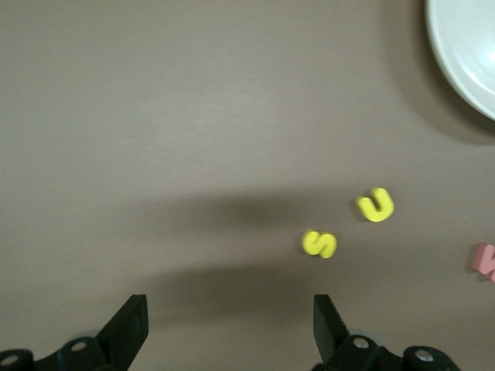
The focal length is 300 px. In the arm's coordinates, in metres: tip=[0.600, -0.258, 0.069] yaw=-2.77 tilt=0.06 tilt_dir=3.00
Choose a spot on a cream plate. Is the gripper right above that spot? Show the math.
Cream plate: pixel (472, 46)
Going straight down, the gripper lands at: (232, 254)
Gap right in the image ≈ 0.190 m
Gap up in the image ≈ 0.159 m
Image right, in the arm's axes = (cos(yaw), sin(yaw)) = (cos(-2.77), sin(-2.77)) = (-0.932, -0.363)
Image up, in the arm's axes = (-sin(yaw), cos(yaw)) = (0.363, -0.932)
Move = gap right × image right + gap up × image up = 0.190 × (-0.932, -0.363) + 0.159 × (0.363, -0.932) = (-0.119, -0.217) m
Goal = tip + move = (0.600, -0.258) + (-0.119, -0.217) = (0.481, -0.475) m
Length of the move = √((-0.119)² + (-0.217)²) = 0.247 m
Lined up (within 0.02 m)? 0.247 ≥ 0.02, so no
